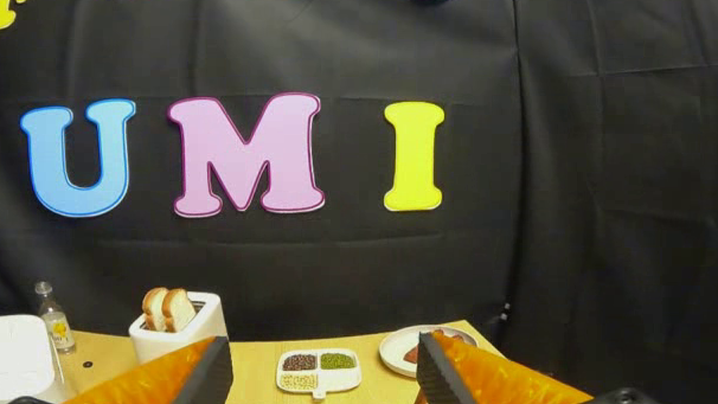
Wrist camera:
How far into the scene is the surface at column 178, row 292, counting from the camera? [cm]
About 60.0 centimeters

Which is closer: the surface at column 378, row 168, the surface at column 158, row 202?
The surface at column 158, row 202

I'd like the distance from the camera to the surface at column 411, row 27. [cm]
About 94.7 centimeters

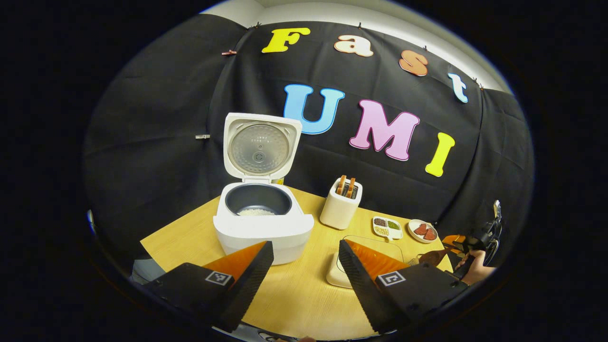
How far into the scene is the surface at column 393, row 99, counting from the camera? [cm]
About 59.1 centimeters

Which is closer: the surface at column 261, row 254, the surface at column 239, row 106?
The surface at column 261, row 254

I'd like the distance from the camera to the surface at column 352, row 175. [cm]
About 76.4 centimeters

